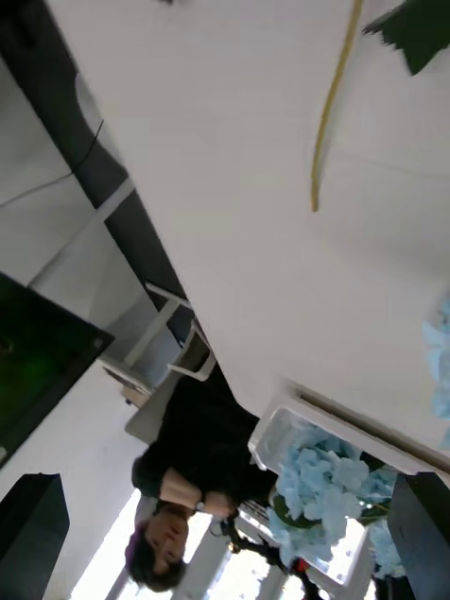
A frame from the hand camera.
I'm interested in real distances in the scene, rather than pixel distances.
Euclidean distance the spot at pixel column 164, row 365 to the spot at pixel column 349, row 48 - 365.4cm.
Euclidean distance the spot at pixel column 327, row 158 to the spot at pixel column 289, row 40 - 6.7cm.
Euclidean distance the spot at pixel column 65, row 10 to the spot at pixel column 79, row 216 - 209.0cm.
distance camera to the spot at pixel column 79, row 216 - 216.2cm.
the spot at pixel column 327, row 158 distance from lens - 22.3cm.
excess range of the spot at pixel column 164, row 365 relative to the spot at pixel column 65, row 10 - 344.7cm.
